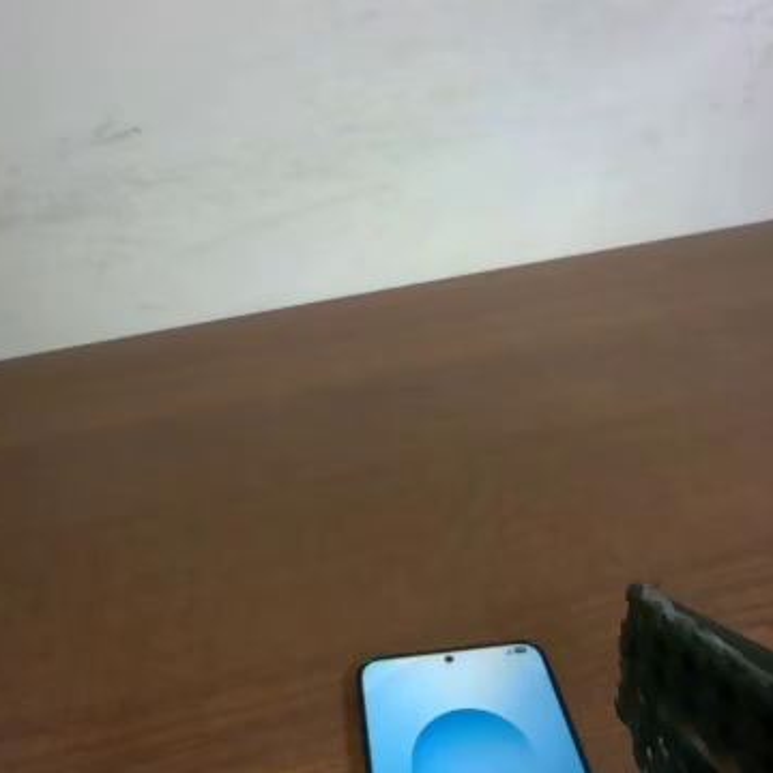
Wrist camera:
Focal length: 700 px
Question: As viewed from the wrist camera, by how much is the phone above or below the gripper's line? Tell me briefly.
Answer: A correction of 0.152 m down.

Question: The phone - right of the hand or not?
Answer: Yes

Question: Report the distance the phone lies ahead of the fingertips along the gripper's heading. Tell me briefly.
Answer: About 0.108 m along the axis.

